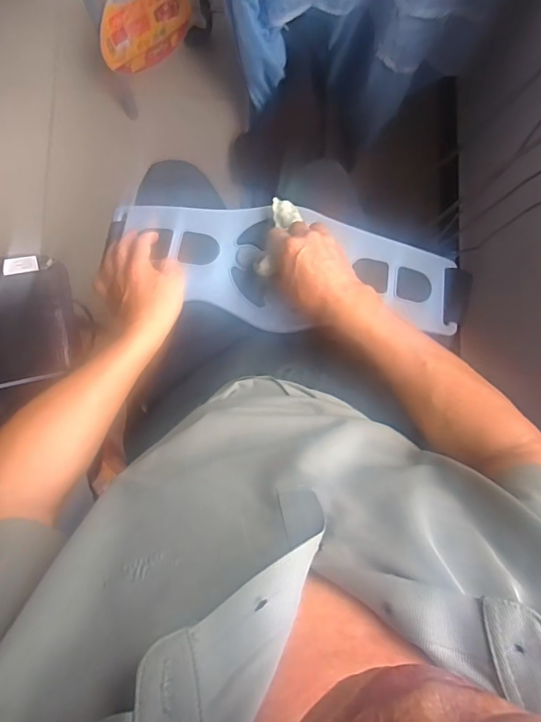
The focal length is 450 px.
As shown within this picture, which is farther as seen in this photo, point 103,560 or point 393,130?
point 393,130

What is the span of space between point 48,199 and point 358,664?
1.32 metres

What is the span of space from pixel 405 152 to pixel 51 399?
1.24m

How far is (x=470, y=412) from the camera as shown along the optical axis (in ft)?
1.35

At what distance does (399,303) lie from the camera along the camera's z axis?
0.58 metres

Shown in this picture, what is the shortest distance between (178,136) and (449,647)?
1328 mm

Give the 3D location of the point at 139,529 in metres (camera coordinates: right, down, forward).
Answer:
(-0.085, 0.109, 0.294)

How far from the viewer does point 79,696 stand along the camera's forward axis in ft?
0.67

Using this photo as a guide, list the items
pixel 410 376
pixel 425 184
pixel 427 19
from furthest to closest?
pixel 425 184
pixel 427 19
pixel 410 376

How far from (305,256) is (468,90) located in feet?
2.65

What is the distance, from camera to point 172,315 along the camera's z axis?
1.692ft

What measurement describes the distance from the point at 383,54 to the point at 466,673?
942 mm

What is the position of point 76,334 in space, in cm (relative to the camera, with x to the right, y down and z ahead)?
(-30.1, -4.1, 70.4)

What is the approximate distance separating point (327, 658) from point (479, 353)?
2.700 feet

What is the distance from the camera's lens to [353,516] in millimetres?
282

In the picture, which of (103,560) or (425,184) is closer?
(103,560)

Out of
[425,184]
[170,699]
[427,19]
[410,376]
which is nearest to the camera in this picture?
[170,699]

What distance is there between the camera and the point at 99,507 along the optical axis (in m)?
0.33

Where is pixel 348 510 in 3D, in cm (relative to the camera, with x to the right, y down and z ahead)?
(4.9, 9.4, 28.6)

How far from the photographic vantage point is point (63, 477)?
39.6cm

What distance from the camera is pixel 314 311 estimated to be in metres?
0.49

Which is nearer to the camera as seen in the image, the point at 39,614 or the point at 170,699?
the point at 170,699

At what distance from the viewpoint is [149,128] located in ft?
3.99
